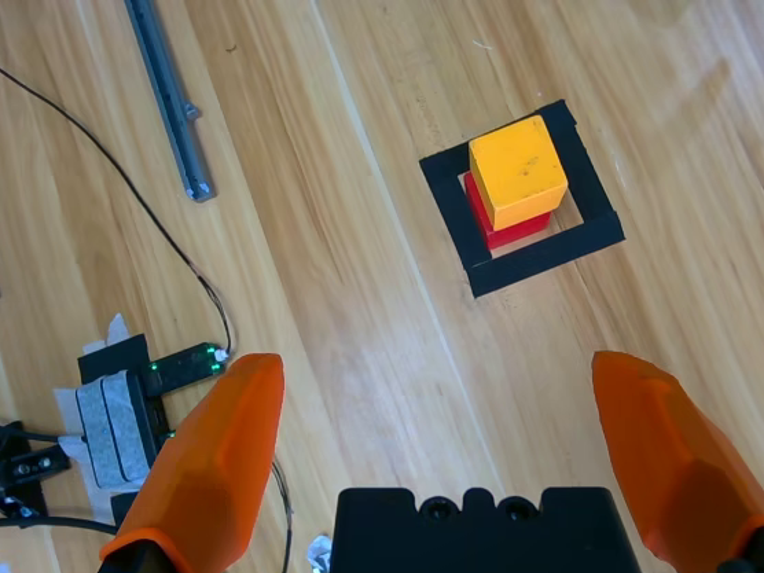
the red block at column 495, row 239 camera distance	0.339 m
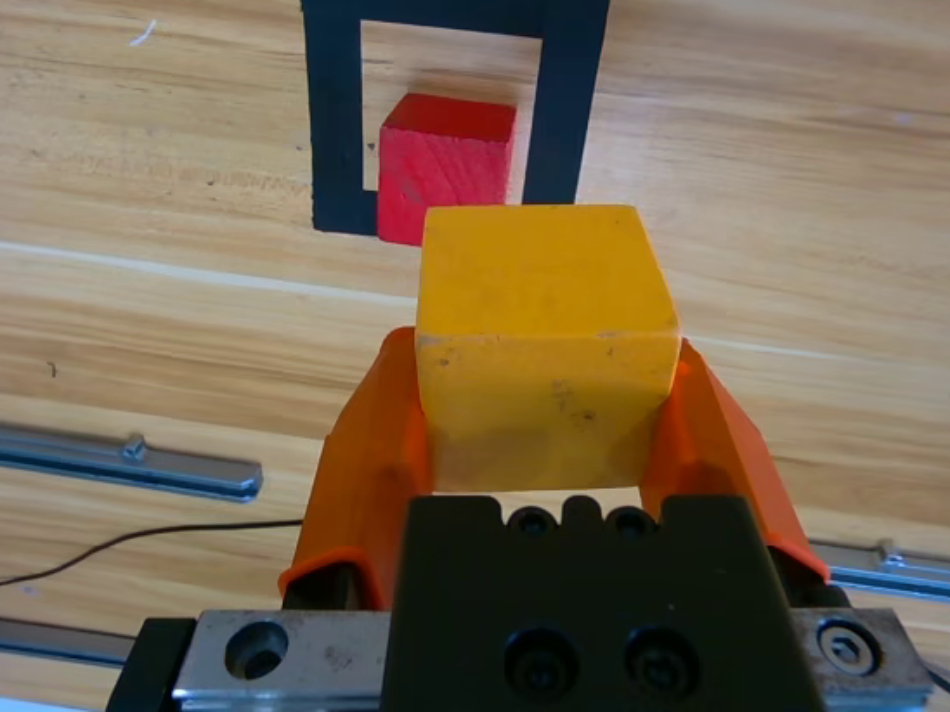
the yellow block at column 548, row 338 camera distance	0.107 m
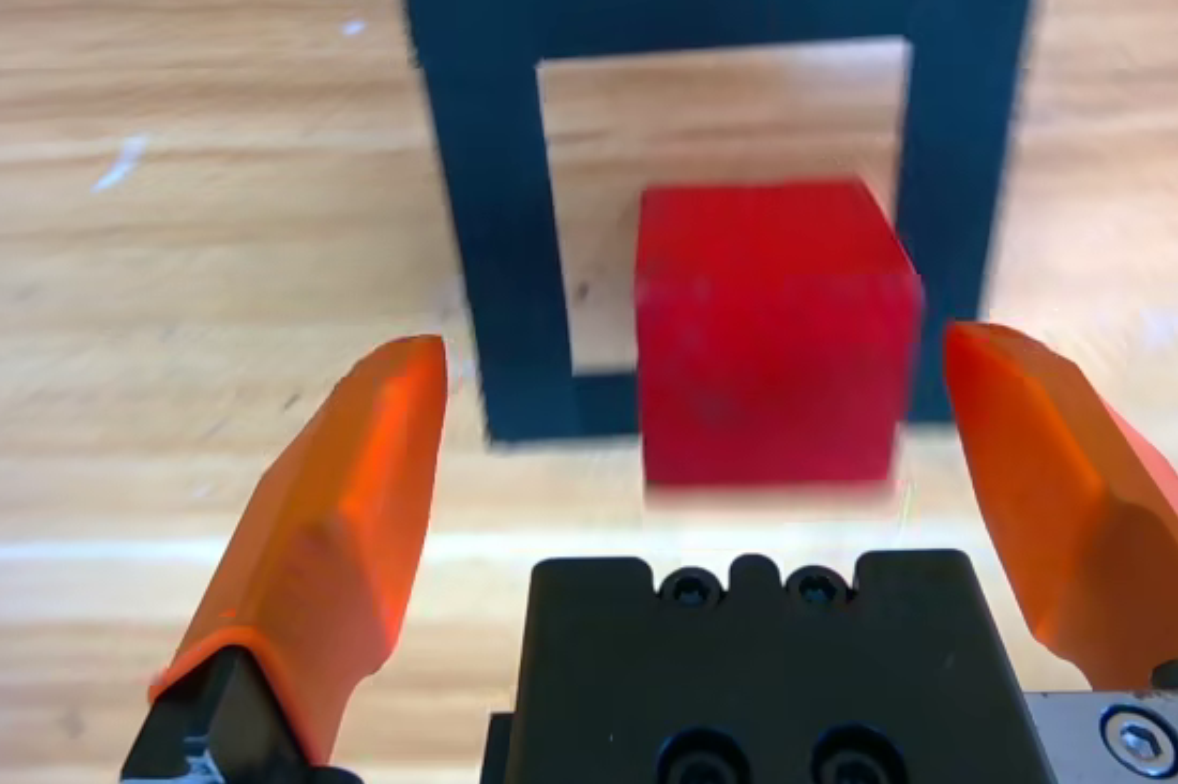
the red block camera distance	0.117 m
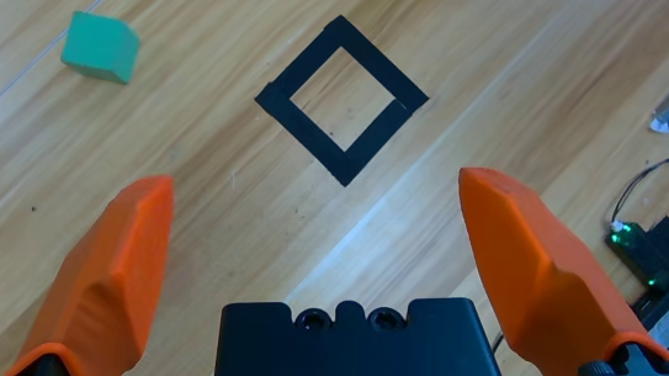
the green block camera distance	0.360 m
